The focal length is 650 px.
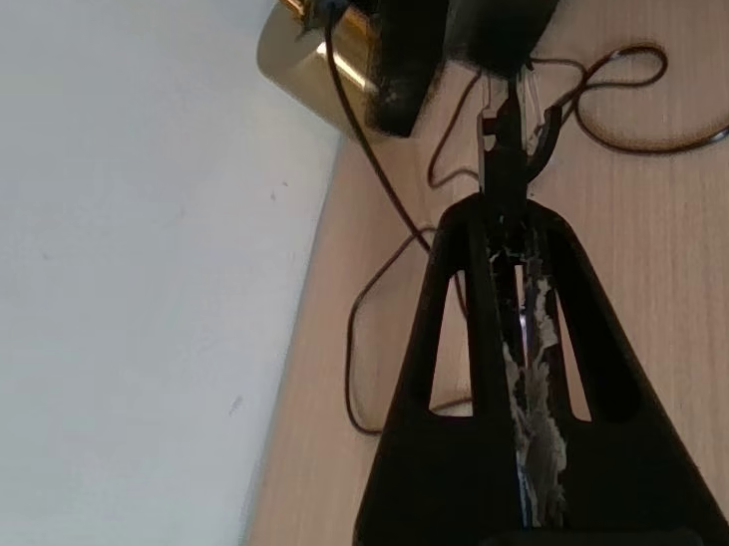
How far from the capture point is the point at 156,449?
1.444 feet

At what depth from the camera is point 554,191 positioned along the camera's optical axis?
1.258 feet

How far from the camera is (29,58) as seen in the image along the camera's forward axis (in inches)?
16.70

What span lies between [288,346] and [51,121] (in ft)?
0.740

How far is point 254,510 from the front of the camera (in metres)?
0.479

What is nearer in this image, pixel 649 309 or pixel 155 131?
pixel 649 309

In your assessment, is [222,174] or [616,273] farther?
[222,174]

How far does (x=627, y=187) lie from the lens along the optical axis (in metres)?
0.346

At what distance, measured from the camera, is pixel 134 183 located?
0.458 m

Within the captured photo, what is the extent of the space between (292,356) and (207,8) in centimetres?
28.1

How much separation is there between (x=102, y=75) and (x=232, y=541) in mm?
331

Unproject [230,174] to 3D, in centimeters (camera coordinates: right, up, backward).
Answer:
(-10.0, 7.6, -51.0)

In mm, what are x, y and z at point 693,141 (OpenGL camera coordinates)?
(176, 70, -324)

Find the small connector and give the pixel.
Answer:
(547, 141)

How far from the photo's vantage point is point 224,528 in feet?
1.525

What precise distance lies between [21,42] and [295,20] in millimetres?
181

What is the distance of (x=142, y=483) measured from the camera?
1.415 ft
